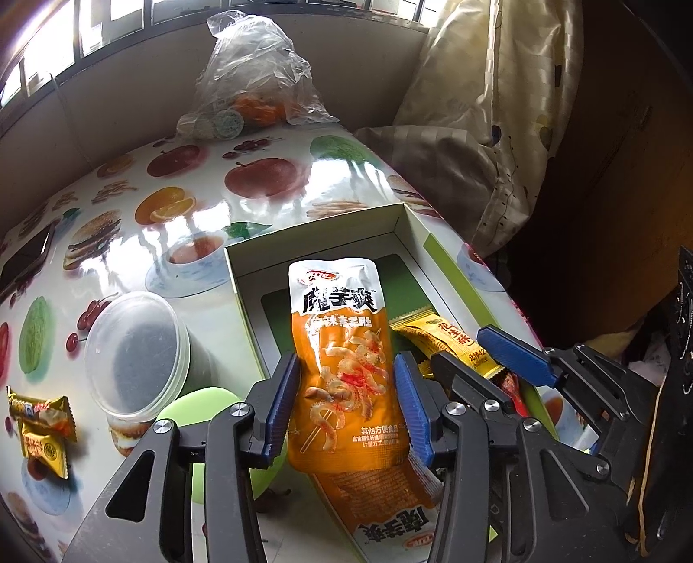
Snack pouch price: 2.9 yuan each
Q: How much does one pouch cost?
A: One pouch costs 2.9 yuan.
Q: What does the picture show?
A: A gripper with blue pads holds a packaged snack over an open box on a table with a food-patterned cloth, with wrapped snacks and a plastic tub nearby.
Q: Based on this photo, what's the distance between point (x=138, y=300) and the orange-and-white foil snack pouch located at (x=342, y=364), in millimeters?
A: 112
Q: Which is nearer to us in this shot, the shallow white-and-green cardboard box located at (x=316, y=243) or point (x=208, y=404)?
A: point (x=208, y=404)
Q: What's the depth to the orange-and-white foil snack pouch located at (x=342, y=364), in millimeters?
A: 111
Q: what depth is the yellow peanut-candy wrapper located at (x=446, y=338) at
In millimeters, please.
A: 156
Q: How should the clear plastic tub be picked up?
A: Grip it gently by its sides so the thin plastic doesn't get crushed.
